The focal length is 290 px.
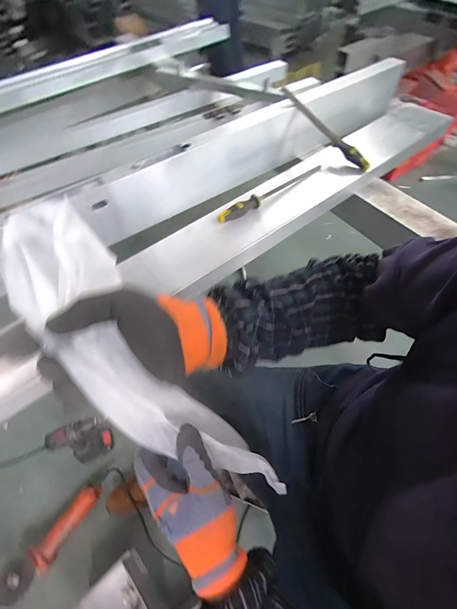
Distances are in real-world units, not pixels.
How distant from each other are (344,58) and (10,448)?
2418 millimetres

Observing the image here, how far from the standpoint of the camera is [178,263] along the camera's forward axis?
0.62 m

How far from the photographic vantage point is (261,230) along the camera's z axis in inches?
26.91

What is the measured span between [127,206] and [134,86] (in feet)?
4.22

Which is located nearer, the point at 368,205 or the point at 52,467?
the point at 368,205

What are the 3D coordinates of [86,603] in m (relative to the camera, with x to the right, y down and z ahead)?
(-0.362, 0.765, 0.736)

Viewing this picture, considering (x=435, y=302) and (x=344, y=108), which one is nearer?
(x=435, y=302)

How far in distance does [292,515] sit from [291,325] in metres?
0.30

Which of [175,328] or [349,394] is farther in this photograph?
[349,394]

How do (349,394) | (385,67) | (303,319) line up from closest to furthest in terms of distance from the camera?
1. (303,319)
2. (349,394)
3. (385,67)

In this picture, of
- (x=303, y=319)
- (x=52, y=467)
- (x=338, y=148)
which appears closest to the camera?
(x=303, y=319)

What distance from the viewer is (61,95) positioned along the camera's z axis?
1.44 m

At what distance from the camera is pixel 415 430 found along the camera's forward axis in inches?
9.87

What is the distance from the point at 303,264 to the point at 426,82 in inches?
60.15

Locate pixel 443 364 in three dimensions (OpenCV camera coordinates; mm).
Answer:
(173, 49, 232)

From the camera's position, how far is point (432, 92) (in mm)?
1933

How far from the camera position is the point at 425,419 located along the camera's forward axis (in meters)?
0.24

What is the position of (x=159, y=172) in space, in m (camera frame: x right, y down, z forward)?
(-0.162, -0.308, 0.672)

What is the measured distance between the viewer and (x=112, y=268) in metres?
0.28

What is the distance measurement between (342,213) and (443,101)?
206.1 cm

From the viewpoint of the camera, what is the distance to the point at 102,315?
0.23 meters

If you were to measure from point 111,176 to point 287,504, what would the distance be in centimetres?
70.8

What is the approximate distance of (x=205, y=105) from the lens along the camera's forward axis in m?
1.11
